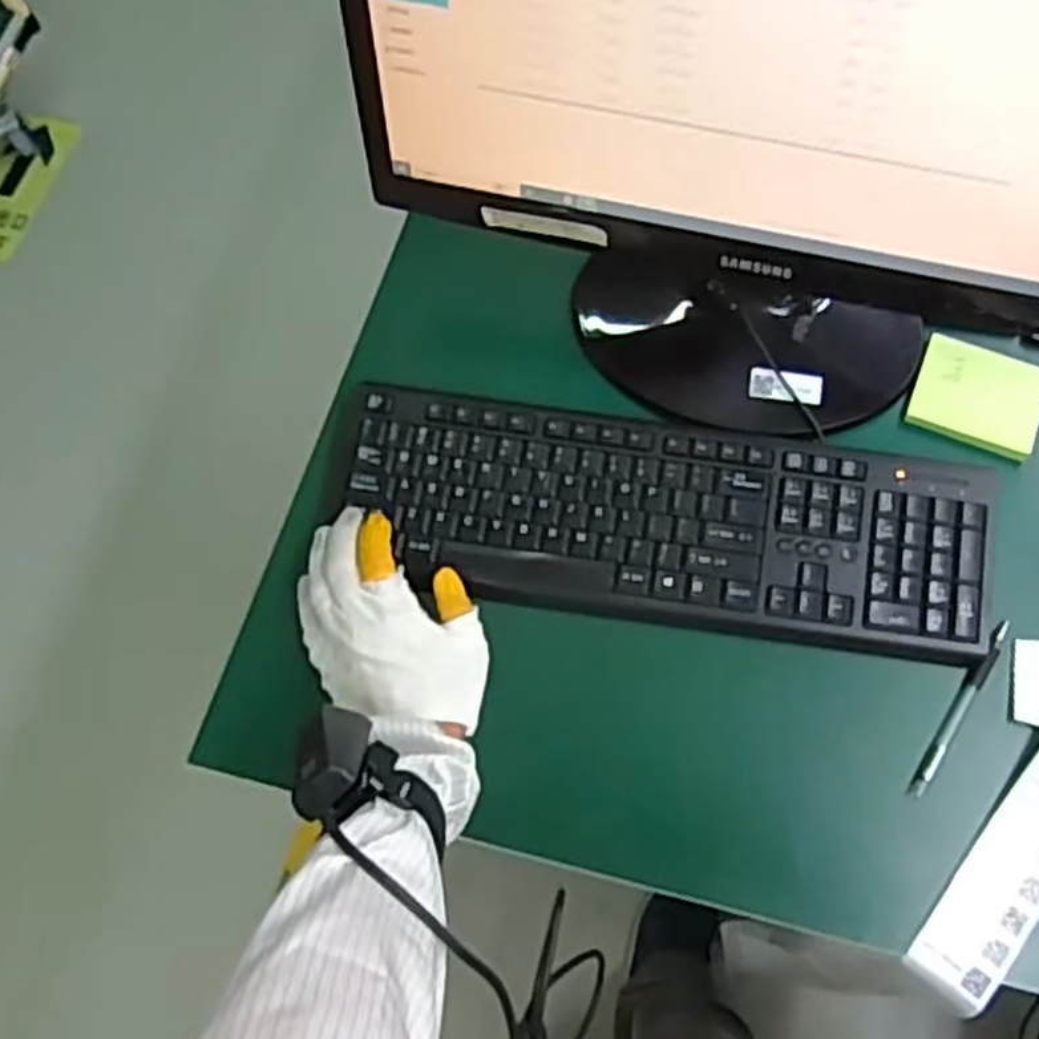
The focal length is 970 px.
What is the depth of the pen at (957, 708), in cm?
58.5
